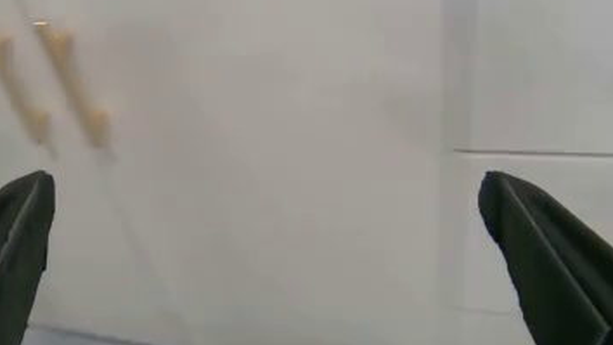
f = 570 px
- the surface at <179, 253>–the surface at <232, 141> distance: 8 inches
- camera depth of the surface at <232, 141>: 23 inches
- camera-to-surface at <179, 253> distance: 28 inches
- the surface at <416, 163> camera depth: 22 inches
